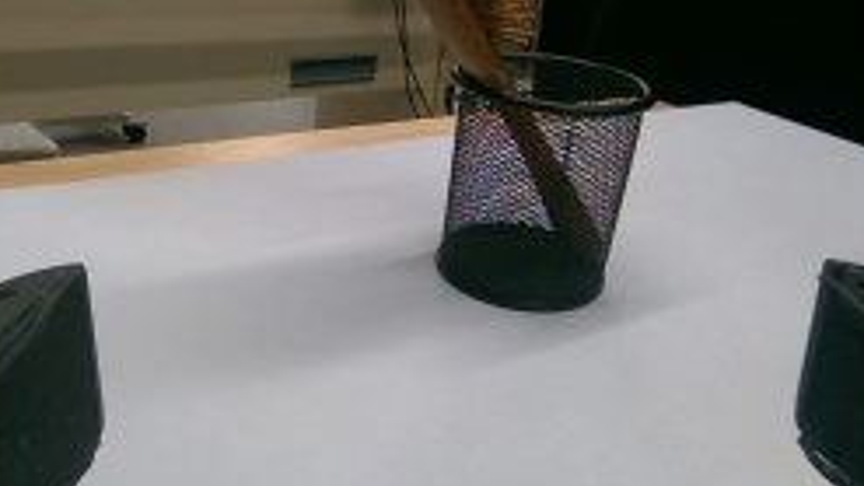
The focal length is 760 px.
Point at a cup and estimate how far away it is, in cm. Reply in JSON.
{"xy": [547, 134], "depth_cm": 30.7}
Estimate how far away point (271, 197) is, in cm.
43.9
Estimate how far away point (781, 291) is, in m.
0.38
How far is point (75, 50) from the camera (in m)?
1.39
